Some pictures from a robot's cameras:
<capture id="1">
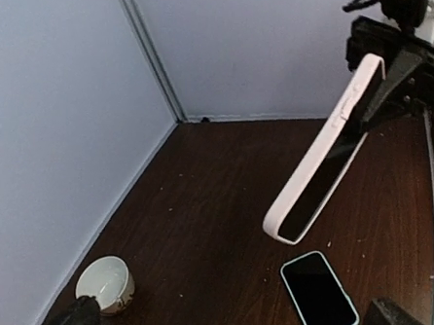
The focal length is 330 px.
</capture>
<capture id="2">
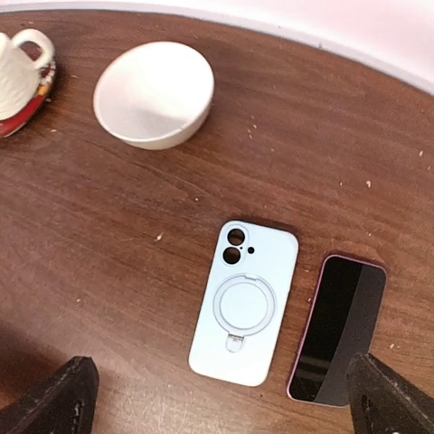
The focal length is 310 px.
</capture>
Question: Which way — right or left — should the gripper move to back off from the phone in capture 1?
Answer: left

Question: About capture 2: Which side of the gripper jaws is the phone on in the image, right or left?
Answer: right

